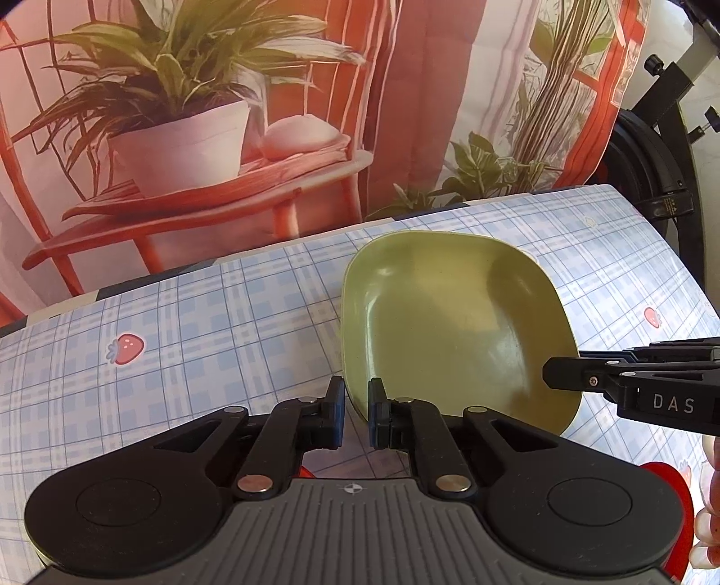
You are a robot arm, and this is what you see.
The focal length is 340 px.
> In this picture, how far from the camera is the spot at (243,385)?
around 18.7 centimeters
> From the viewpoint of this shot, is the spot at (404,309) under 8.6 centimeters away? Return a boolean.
false
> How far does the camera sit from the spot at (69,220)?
around 27.2 centimeters
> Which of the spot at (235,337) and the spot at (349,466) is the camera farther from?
the spot at (235,337)
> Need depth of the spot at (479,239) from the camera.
around 21.5 centimeters
